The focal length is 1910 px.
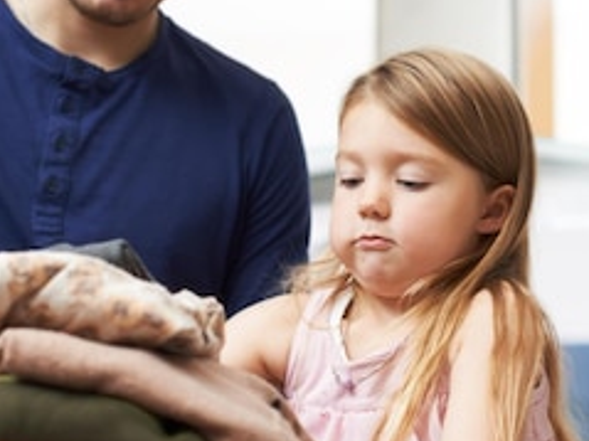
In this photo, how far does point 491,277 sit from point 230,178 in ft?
1.22

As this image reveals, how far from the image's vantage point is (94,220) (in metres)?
1.63

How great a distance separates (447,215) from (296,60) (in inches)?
177

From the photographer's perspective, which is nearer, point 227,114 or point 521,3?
point 227,114

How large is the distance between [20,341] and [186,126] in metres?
0.81

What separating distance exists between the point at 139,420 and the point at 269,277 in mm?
791

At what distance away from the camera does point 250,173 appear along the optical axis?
1.72m

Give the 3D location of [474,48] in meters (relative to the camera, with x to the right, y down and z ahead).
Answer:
(0.31, -0.30, 3.26)

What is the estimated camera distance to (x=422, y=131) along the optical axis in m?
1.40

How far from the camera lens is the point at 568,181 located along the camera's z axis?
11.6 feet

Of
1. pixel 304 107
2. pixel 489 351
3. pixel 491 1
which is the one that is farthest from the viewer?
pixel 304 107

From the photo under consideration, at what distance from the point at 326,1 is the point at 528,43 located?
2.15m

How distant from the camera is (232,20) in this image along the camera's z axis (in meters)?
5.68

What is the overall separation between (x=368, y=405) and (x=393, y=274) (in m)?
0.11

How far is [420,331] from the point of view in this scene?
1.33 meters

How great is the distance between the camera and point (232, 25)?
18.8 ft

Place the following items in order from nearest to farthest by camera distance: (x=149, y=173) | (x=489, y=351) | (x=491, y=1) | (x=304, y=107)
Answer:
(x=489, y=351), (x=149, y=173), (x=491, y=1), (x=304, y=107)

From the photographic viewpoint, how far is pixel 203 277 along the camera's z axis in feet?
5.55

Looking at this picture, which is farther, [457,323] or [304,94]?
[304,94]

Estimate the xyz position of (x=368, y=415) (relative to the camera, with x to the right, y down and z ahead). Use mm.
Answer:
(51, 135, 1322)

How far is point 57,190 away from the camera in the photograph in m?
1.63

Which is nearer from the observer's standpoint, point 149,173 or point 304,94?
point 149,173

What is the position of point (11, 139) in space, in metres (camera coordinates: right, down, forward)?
(-0.24, -0.07, 1.64)
